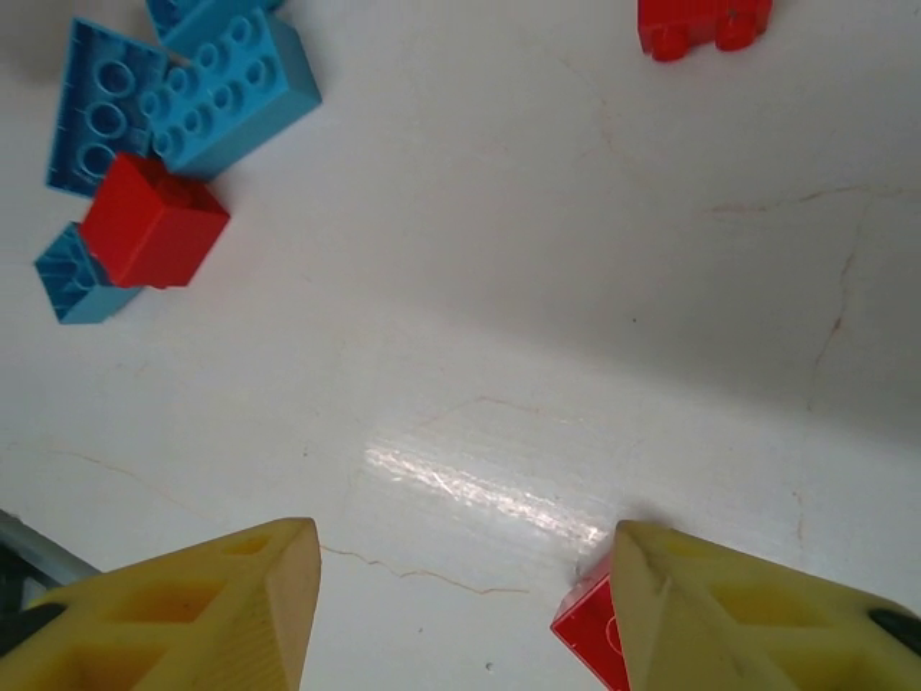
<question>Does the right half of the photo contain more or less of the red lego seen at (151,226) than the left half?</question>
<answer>less</answer>
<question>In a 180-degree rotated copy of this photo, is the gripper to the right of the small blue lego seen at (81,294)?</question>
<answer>no</answer>
